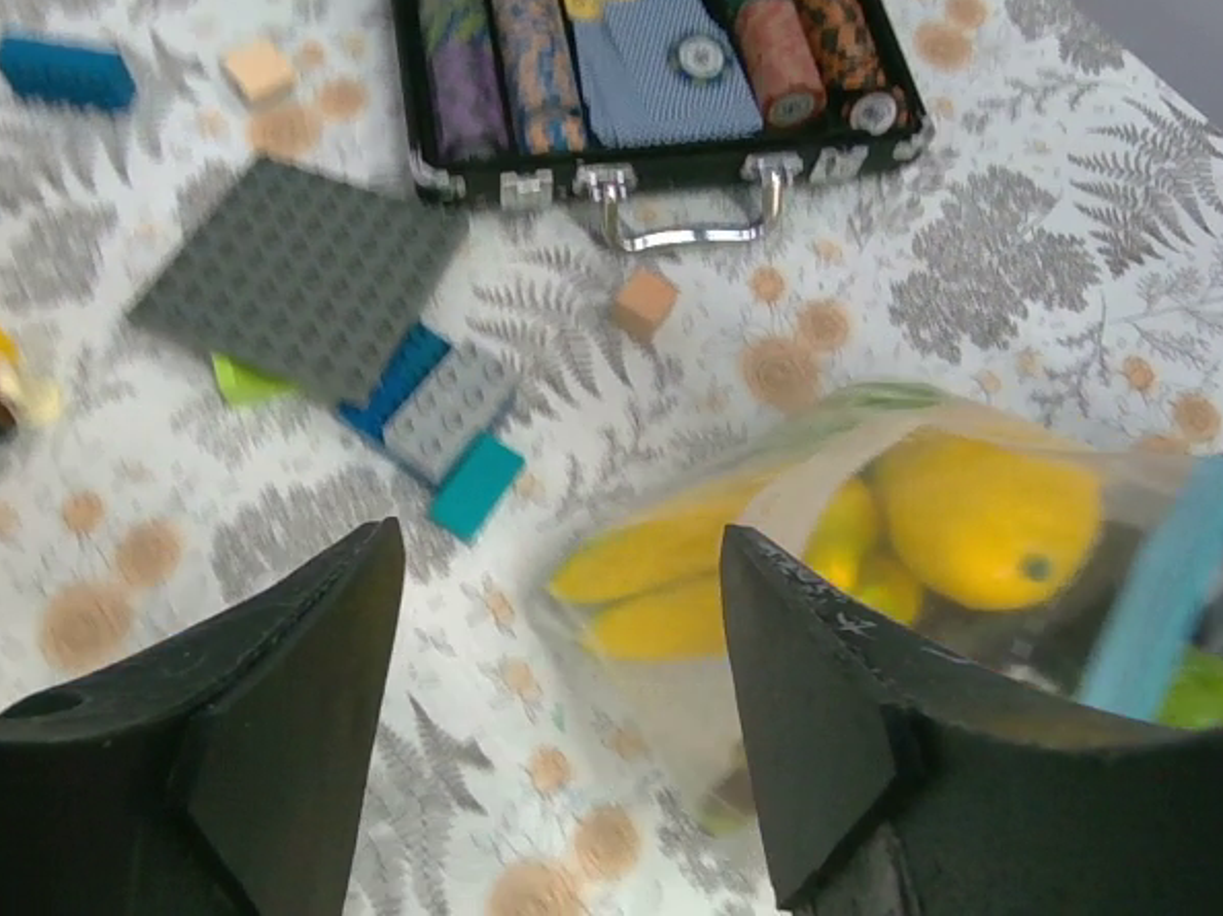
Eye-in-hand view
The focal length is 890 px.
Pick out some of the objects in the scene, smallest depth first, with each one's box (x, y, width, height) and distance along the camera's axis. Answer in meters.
1. gray sponge: [383, 344, 134, 142], 0.416 m
2. green object: [212, 354, 82, 54], 0.428 m
3. teal block: [430, 432, 93, 109], 0.430 m
4. dark blue block: [338, 323, 113, 122], 0.445 m
5. gray sponge: [130, 158, 337, 245], 0.445 m
6. wooden cube: [612, 270, 65, 76], 0.463 m
7. wooden cube: [224, 39, 72, 66], 0.500 m

